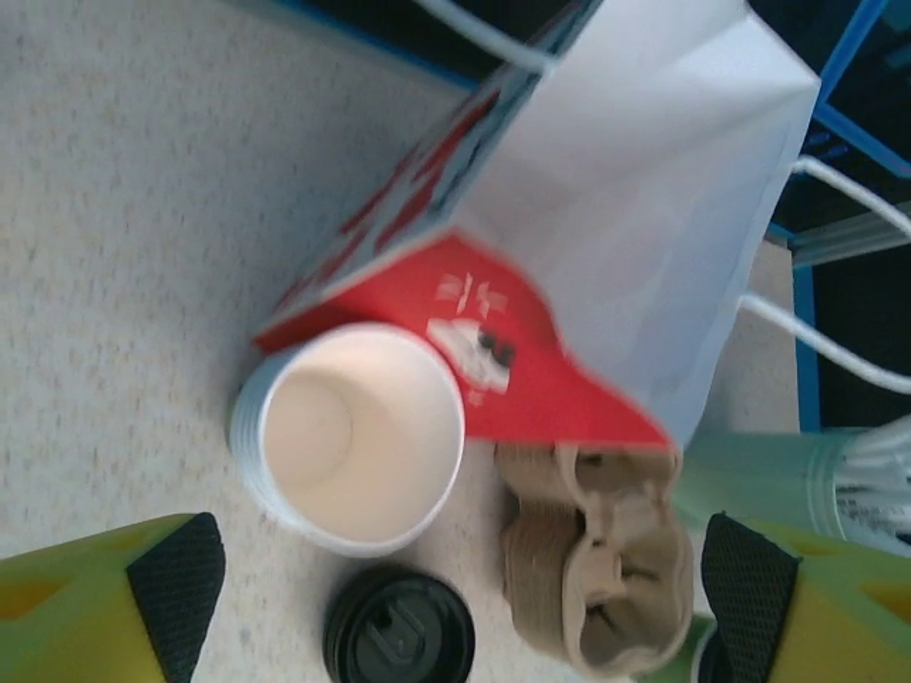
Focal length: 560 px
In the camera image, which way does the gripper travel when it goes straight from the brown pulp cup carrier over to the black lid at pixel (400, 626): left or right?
Left.
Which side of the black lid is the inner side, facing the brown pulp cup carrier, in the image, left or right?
Right.
